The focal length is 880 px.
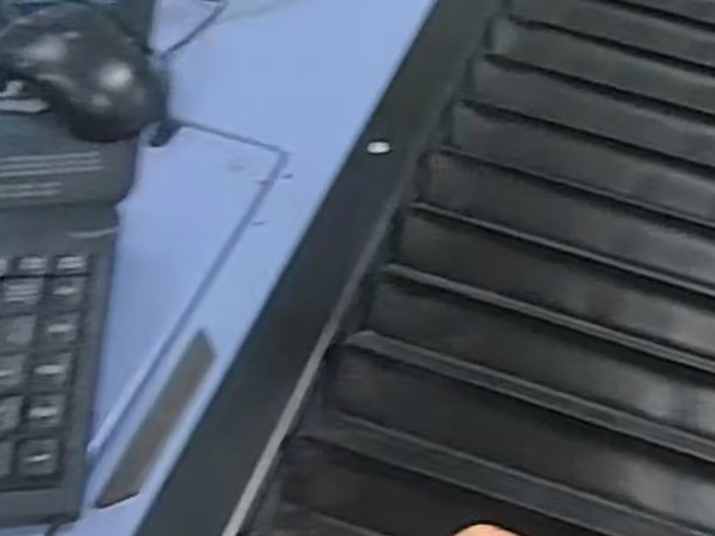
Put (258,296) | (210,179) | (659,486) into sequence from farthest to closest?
(210,179) → (258,296) → (659,486)

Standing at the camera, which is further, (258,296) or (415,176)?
(415,176)

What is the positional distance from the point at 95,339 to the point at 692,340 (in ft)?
0.912

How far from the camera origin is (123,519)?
36.7 cm

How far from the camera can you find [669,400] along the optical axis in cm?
40.7

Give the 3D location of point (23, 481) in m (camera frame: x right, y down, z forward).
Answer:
(-0.126, 0.081, 0.359)

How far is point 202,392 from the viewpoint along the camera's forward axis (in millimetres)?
402

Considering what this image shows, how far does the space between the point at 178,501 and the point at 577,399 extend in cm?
18.2

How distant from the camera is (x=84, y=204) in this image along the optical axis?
17.86 inches

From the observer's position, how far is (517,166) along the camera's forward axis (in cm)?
48.8

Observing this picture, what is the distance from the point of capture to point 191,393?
401mm

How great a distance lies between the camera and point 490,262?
1.475ft

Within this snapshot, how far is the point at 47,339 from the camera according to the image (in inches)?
15.40

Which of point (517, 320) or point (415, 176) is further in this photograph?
point (415, 176)

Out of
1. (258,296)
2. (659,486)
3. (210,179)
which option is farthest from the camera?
(210,179)

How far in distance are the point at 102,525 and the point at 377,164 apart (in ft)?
0.734

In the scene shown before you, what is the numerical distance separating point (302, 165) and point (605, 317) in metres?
0.180

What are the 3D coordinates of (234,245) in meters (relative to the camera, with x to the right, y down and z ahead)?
(-0.059, -0.012, 0.447)

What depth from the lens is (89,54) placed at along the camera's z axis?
495mm

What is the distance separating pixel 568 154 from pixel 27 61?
0.304m

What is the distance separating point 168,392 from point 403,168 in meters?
0.170

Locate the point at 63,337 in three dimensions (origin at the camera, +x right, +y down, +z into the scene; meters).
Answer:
(-0.122, 0.028, 0.391)
